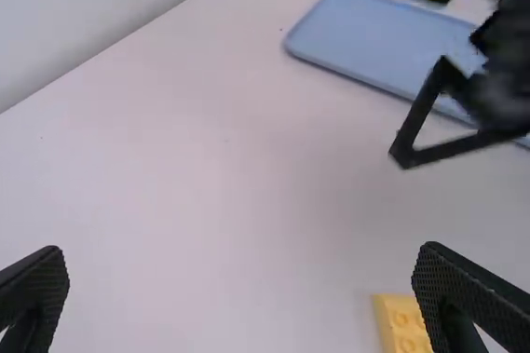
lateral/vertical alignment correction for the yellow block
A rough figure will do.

110 millimeters right, 152 millimeters down

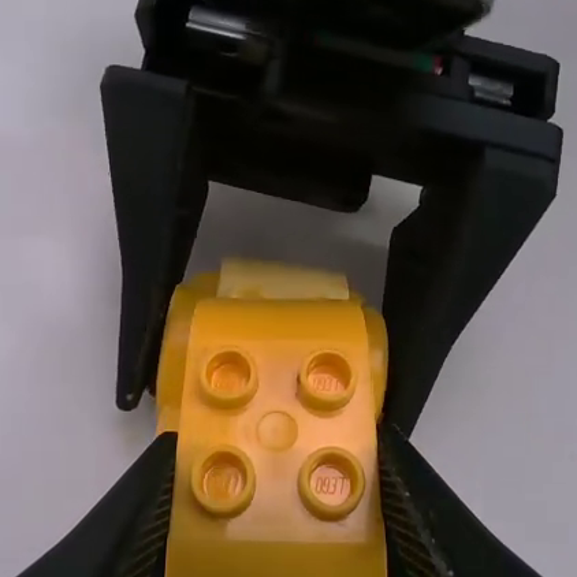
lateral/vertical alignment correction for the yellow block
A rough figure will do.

1 millimeter left, 15 millimeters up

